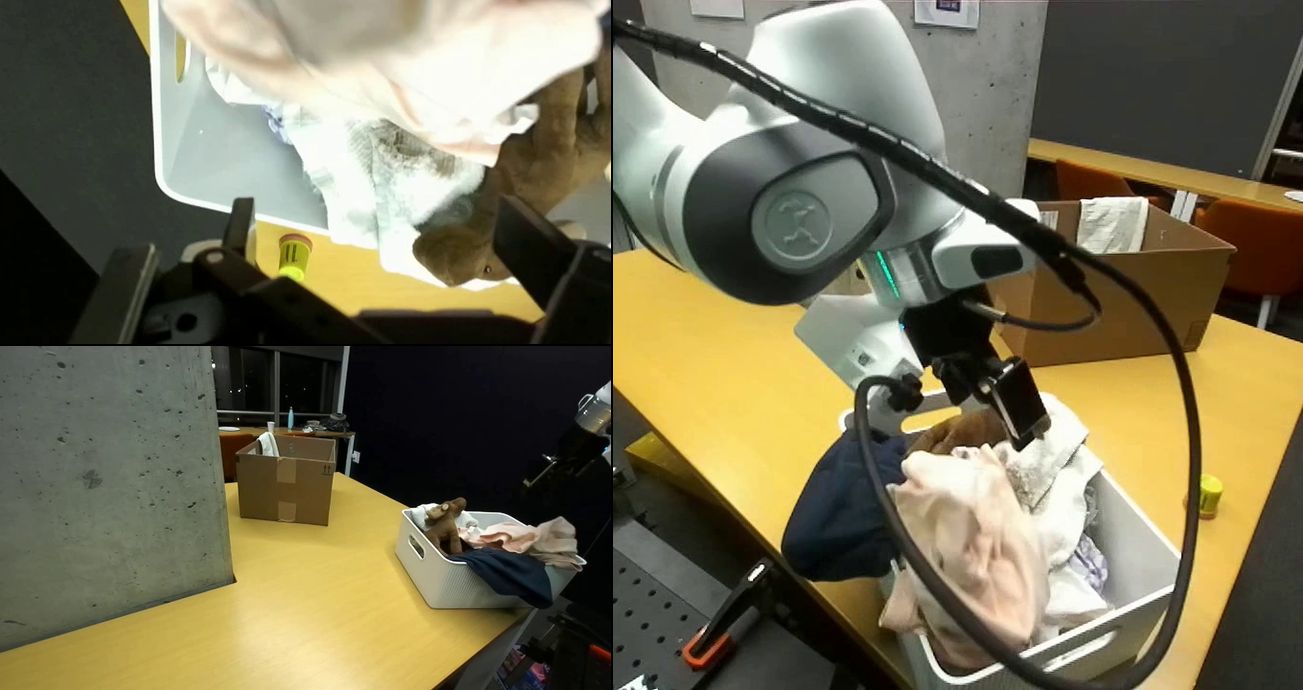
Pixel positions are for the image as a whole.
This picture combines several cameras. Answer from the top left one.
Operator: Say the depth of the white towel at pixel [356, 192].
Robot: Looks like 37.3cm.
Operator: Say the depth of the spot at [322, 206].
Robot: Looks like 40.5cm.
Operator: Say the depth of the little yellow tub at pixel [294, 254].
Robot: Looks like 65.0cm.
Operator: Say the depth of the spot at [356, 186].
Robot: Looks like 37.0cm.
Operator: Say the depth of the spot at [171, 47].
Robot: Looks like 31.4cm.
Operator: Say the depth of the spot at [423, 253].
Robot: Looks like 35.9cm.
